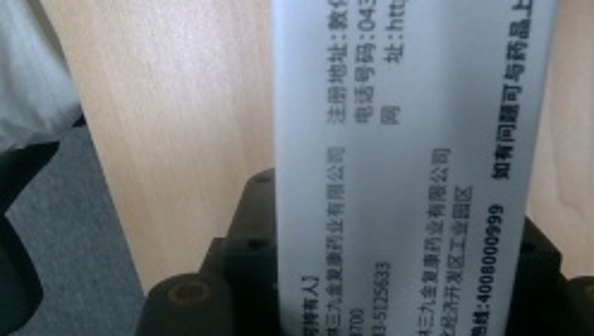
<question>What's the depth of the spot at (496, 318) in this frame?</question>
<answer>about 0.070 metres</answer>
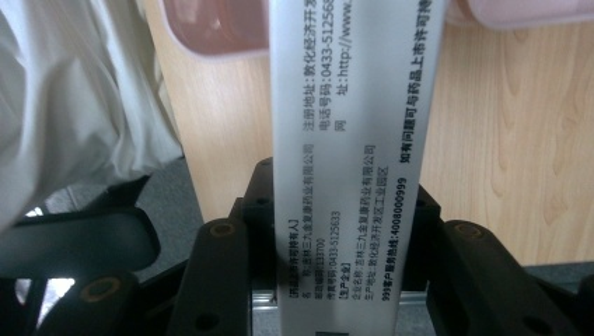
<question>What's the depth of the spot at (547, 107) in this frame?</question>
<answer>about 0.310 metres</answer>
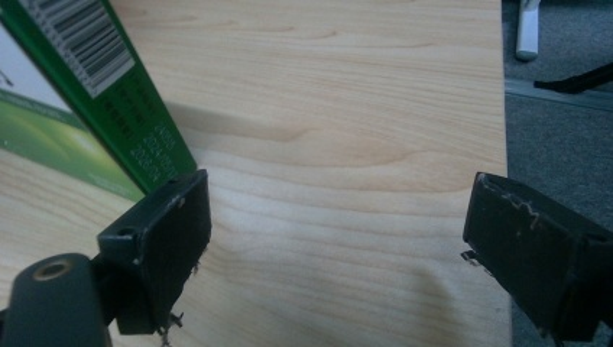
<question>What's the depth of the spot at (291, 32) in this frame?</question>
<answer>about 0.228 metres</answer>
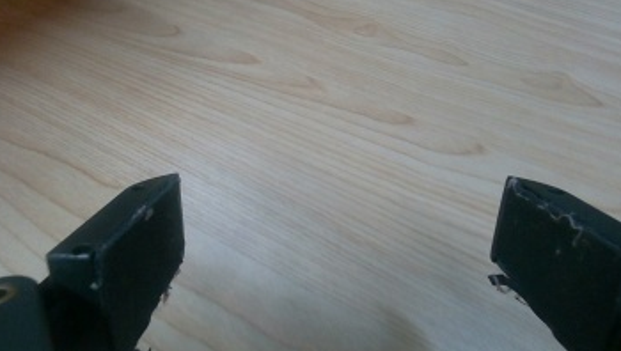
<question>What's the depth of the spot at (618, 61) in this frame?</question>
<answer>about 0.224 metres</answer>
